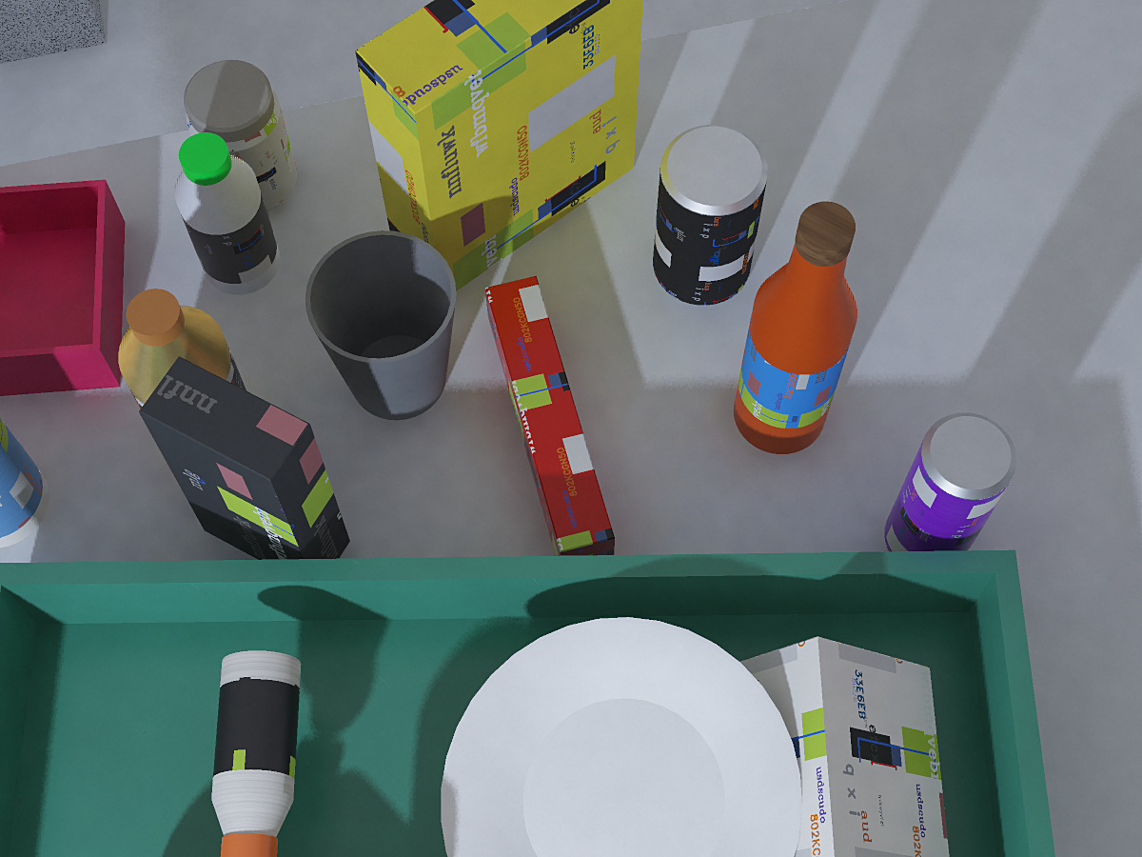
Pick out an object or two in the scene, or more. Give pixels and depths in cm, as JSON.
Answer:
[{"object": "bottle", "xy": [226, 216], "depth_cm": 105.5}]

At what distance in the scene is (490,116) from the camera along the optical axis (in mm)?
998

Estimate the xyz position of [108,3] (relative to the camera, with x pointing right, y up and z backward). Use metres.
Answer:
(-0.617, 0.567, -2.257)

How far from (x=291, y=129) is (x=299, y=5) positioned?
3.709 ft

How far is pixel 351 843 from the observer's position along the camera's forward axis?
0.983 metres

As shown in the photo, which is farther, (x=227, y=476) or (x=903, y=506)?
(x=903, y=506)

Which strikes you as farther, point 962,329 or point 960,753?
point 962,329

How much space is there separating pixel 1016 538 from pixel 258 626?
0.476m

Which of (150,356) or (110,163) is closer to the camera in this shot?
(150,356)

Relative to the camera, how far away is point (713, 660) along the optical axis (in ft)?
3.048

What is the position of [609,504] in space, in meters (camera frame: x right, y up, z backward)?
(0.024, -0.048, -1.075)

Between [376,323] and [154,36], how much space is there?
4.224 feet

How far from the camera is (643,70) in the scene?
121.4 cm

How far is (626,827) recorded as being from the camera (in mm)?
927

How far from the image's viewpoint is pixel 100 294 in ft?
3.539

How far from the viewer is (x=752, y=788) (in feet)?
3.000

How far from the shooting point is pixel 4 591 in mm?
979

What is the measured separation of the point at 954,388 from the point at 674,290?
19.5cm
